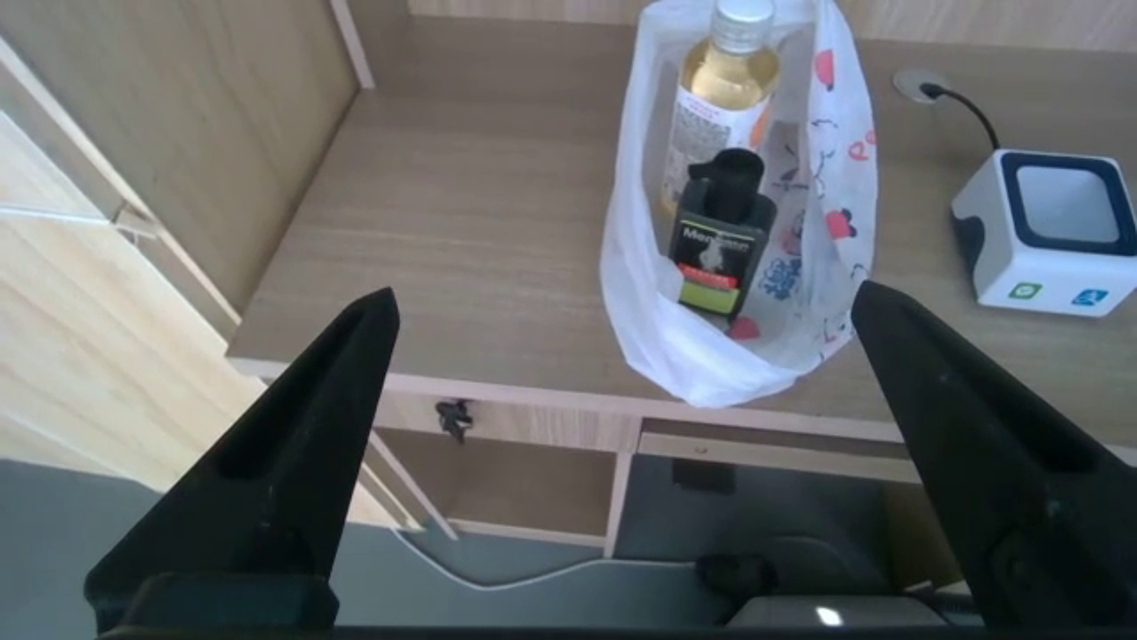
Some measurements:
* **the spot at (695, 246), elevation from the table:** 73 mm
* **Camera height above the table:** 385 mm
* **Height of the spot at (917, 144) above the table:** 0 mm
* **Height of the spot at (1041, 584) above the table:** 300 mm
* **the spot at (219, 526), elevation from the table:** 310 mm
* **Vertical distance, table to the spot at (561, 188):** 0 mm
